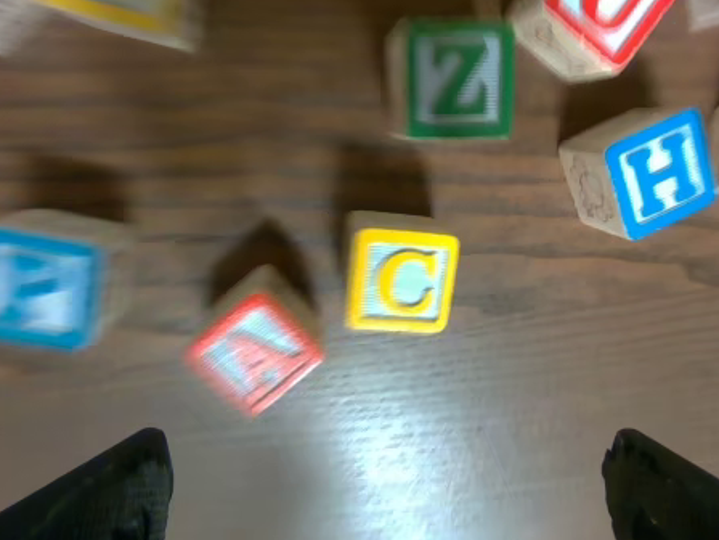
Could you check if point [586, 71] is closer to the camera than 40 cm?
Yes.
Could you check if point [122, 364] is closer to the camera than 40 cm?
Yes.
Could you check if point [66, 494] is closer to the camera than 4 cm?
No.
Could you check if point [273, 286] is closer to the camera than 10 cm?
No.
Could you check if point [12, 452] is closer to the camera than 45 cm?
Yes.
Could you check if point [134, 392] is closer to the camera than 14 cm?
No.
